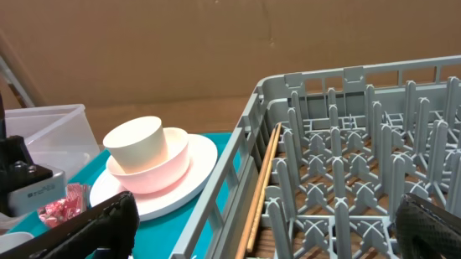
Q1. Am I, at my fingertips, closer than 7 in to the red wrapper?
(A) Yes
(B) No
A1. (B)

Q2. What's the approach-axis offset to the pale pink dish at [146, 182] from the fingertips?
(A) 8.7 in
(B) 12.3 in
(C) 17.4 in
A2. (A)

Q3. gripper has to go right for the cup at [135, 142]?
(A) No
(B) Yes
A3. (A)

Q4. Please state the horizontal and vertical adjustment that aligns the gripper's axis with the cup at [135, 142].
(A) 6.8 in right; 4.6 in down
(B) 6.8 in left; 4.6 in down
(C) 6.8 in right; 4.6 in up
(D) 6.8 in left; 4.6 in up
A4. (B)

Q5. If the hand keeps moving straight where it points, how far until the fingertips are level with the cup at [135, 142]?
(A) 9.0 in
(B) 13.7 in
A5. (A)

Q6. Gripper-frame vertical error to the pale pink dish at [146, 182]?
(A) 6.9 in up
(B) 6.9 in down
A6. (B)

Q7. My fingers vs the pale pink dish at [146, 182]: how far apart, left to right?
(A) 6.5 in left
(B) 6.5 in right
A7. (A)

